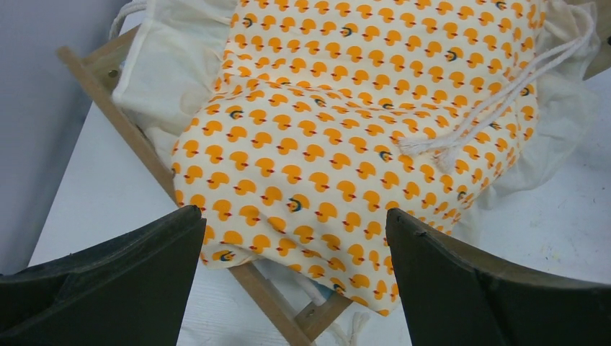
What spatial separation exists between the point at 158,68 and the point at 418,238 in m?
0.314

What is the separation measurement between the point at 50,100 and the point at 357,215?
0.401 meters

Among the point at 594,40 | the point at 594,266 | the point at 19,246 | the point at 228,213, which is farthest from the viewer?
the point at 594,266

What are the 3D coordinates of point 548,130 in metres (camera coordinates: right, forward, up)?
(0.276, 0.347, 0.052)

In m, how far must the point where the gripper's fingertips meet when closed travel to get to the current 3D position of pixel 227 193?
0.137

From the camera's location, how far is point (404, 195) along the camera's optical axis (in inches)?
11.07

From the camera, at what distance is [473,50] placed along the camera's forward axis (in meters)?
0.318

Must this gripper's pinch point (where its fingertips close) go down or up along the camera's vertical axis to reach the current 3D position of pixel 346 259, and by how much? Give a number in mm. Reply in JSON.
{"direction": "down", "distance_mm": 55}

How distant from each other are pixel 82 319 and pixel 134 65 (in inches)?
12.09

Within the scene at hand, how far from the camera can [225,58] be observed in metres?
0.334

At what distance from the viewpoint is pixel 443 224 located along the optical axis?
31.3 centimetres

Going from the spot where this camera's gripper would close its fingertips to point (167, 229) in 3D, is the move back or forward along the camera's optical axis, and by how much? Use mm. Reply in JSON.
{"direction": "back", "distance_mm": 39}

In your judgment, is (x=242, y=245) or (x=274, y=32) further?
(x=274, y=32)

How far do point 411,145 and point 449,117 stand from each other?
2.50 inches

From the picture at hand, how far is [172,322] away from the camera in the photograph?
114mm

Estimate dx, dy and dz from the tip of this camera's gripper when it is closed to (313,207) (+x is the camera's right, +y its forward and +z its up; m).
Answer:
(0.013, 0.120, -0.010)

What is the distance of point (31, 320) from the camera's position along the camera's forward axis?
57 mm

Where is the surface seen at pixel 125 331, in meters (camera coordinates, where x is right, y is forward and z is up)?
(-0.049, 0.085, -0.043)

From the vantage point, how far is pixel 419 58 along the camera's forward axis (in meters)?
0.321

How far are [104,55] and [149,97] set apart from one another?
8.6 centimetres

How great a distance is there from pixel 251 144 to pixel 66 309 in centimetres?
22.2

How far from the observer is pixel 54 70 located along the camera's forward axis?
38.1cm

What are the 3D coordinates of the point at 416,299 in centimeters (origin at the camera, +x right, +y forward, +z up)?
(3.9, 10.7, -4.2)

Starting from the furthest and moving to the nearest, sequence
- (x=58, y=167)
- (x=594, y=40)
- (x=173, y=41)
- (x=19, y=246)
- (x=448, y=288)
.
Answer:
(x=58, y=167)
(x=19, y=246)
(x=594, y=40)
(x=173, y=41)
(x=448, y=288)

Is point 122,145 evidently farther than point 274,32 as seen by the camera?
Yes

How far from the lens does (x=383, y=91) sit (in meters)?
0.325

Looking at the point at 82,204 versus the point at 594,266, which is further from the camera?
the point at 594,266
